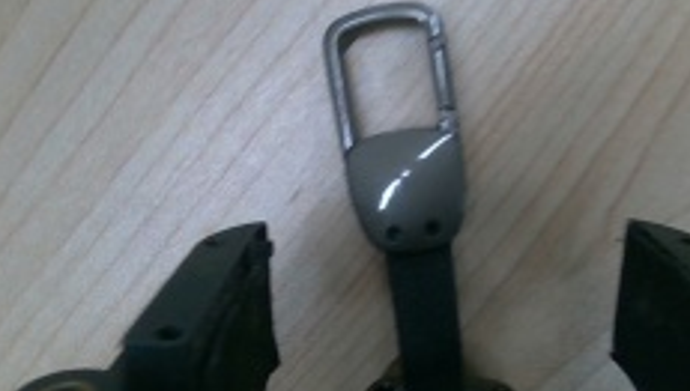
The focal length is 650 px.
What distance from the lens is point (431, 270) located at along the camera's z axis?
0.369 feet

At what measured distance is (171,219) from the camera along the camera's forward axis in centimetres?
12.7

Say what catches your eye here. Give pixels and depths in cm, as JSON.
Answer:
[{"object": "grey carabiner clip", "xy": [392, 61], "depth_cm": 11.8}]

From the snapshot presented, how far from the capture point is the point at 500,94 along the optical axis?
11.6cm

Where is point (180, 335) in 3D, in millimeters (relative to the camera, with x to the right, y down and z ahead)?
(-17, 15, 68)

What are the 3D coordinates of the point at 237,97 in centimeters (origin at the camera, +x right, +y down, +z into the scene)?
(-2.0, -1.8, 12.2)

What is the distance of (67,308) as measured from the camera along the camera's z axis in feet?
0.433

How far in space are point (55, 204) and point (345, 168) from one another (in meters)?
0.059

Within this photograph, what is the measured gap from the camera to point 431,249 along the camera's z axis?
112 mm

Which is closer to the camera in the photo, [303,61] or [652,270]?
[652,270]

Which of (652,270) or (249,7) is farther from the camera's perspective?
(249,7)

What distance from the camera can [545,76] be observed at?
0.377 feet

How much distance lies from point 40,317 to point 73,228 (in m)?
0.021

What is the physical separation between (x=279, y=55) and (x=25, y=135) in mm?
52

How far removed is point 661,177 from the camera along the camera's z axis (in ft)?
0.375

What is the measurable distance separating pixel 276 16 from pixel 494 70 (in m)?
0.041

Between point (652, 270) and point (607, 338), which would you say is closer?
point (652, 270)

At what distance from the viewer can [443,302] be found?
112 millimetres
